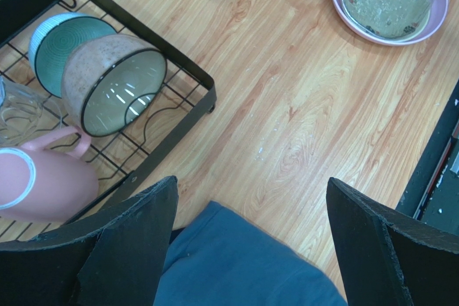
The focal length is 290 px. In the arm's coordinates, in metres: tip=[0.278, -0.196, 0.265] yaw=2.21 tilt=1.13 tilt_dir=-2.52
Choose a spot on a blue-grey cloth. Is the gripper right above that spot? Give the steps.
Blue-grey cloth: pixel (245, 266)
Where the gripper would land: (243, 210)
Offset right in the picture ~ 0.003 m
Offset up in the picture ~ -0.068 m
Picture right, in the arm's axes = (cos(yaw), sin(yaw)) = (cos(2.21), sin(2.21)) = (-0.597, 0.803)
Picture up, in the arm's axes = (-sin(yaw), cos(yaw)) = (-0.803, -0.597)
Move = offset right * picture right + offset up * picture up = 0.003 * (-0.597, 0.803) + (-0.068) * (-0.803, -0.597) = (0.053, 0.043) m
Goal = tip + move = (0.278, -0.196) + (0.053, 0.043) = (0.331, -0.153) m
Distance to move = sqrt(0.053**2 + 0.043**2) = 0.068 m
Lined up (within 0.02 m)? 0.068 >= 0.02, so no
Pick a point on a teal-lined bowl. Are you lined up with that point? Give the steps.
Teal-lined bowl: pixel (67, 49)
Where the gripper would land: (243, 210)
Offset right in the picture ~ -0.208 m
Offset up in the picture ~ 0.172 m
Picture right, in the arm's axes = (cos(yaw), sin(yaw)) = (cos(2.21), sin(2.21)) = (-0.597, 0.803)
Picture up, in the arm's axes = (-sin(yaw), cos(yaw)) = (-0.803, -0.597)
Move = offset right * picture right + offset up * picture up = -0.208 * (-0.597, 0.803) + 0.172 * (-0.803, -0.597) = (-0.014, -0.270) m
Goal = tip + move = (0.278, -0.196) + (-0.014, -0.270) = (0.264, -0.466) m
Distance to move = sqrt((-0.014)**2 + (-0.270)**2) = 0.270 m
Lined up (within 0.02 m)? 0.270 >= 0.02, so no
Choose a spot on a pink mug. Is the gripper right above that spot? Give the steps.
Pink mug: pixel (34, 184)
Where the gripper would land: (243, 210)
Offset right in the picture ~ -0.195 m
Offset up in the picture ~ 0.013 m
Picture right, in the arm's axes = (cos(yaw), sin(yaw)) = (cos(2.21), sin(2.21)) = (-0.597, 0.803)
Picture up, in the arm's axes = (-sin(yaw), cos(yaw)) = (-0.803, -0.597)
Move = offset right * picture right + offset up * picture up = -0.195 * (-0.597, 0.803) + 0.013 * (-0.803, -0.597) = (0.106, -0.164) m
Goal = tip + move = (0.278, -0.196) + (0.106, -0.164) = (0.384, -0.360) m
Distance to move = sqrt(0.106**2 + (-0.164)**2) = 0.195 m
Lined up (within 0.02 m)? 0.195 >= 0.02, so no
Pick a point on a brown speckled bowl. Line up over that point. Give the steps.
Brown speckled bowl: pixel (120, 88)
Where the gripper would land: (243, 210)
Offset right in the picture ~ -0.157 m
Offset up in the picture ~ 0.141 m
Picture right, in the arm's axes = (cos(yaw), sin(yaw)) = (cos(2.21), sin(2.21)) = (-0.597, 0.803)
Picture up, in the arm's axes = (-sin(yaw), cos(yaw)) = (-0.803, -0.597)
Move = offset right * picture right + offset up * picture up = -0.157 * (-0.597, 0.803) + 0.141 * (-0.803, -0.597) = (-0.019, -0.210) m
Goal = tip + move = (0.278, -0.196) + (-0.019, -0.210) = (0.259, -0.406) m
Distance to move = sqrt((-0.019)**2 + (-0.210)**2) = 0.211 m
Lined up to begin with (within 0.02 m)? 0.211 >= 0.02, so no
